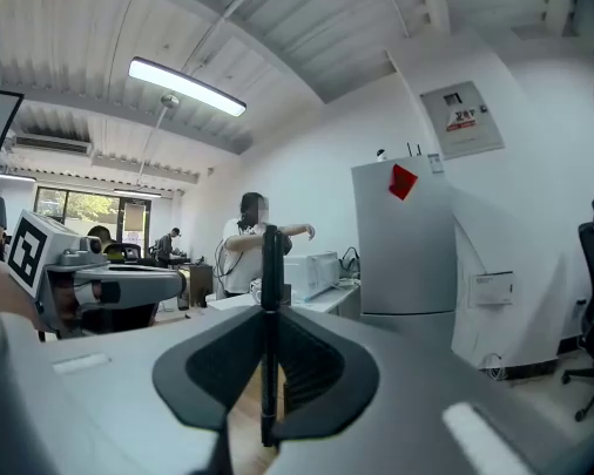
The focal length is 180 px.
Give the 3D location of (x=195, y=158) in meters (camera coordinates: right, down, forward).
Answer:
(-2.019, -1.559, 2.966)

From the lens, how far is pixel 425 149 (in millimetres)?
1243

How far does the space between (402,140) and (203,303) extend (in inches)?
149.87

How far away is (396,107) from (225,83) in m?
1.84

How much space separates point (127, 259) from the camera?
2.834 feet

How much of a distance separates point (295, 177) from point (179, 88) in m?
1.57

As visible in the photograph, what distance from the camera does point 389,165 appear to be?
2.951 feet

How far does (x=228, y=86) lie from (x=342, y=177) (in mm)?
1676

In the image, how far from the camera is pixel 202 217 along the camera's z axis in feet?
11.54

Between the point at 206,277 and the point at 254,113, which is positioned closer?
the point at 254,113

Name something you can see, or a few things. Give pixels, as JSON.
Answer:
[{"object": "thin black marker", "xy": [271, 328]}]

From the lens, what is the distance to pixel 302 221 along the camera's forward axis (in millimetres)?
2035

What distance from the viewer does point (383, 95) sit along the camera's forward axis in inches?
55.10

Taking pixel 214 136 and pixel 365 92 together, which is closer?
pixel 365 92

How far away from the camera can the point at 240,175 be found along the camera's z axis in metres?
2.75

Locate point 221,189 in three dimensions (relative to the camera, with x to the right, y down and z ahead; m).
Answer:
(-1.441, -0.909, 3.095)

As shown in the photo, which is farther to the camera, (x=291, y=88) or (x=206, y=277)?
(x=206, y=277)

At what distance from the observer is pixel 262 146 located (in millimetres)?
2442
